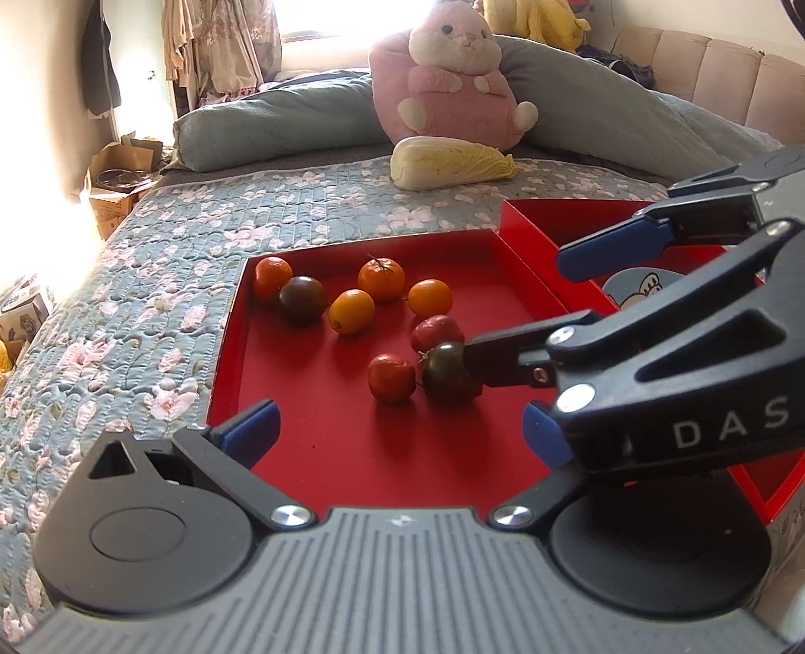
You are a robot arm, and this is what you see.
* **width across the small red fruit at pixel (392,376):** 1.1in
